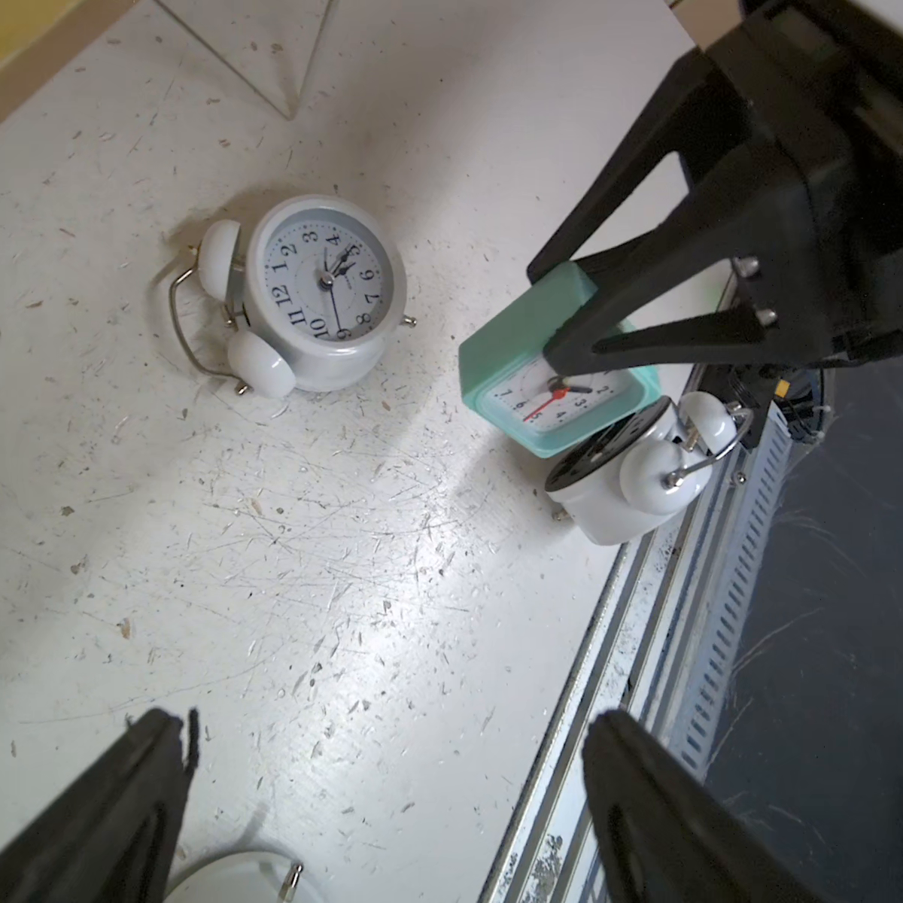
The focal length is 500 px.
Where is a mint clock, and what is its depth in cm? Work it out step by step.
Pixel: (548, 408)
Opposite edges: (505, 309), (593, 432)
Size in pixels = √((593 − 505)² + (432 − 309)²) = 151 px
Actual size ≈ 6.4 cm
Depth = focal length × actual size ÷ size in pixels = 500 × 6.4 ÷ 151 = 21.2 cm
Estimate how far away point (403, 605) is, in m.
0.279
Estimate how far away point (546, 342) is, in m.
0.175
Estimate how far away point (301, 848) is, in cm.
23.7
